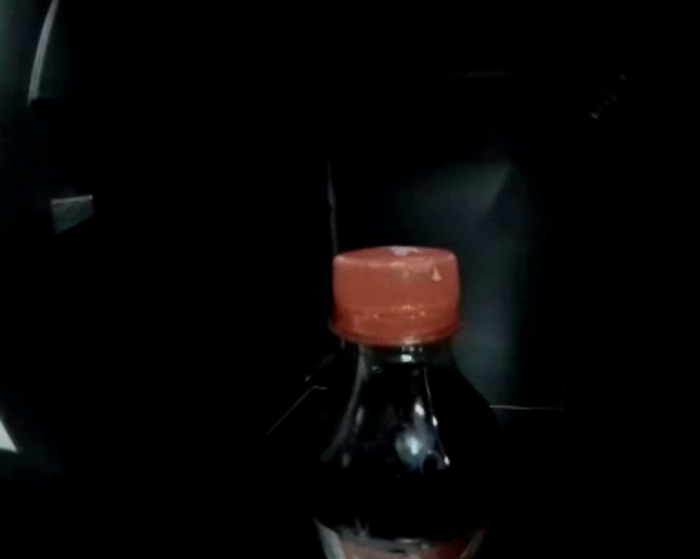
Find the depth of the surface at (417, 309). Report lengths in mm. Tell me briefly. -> 83 mm or so.
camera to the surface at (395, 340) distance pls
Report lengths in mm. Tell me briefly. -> About 84 mm.
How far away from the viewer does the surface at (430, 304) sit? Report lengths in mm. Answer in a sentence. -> It's 82 mm away.
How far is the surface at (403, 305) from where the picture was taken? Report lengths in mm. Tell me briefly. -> Depth: 83 mm.
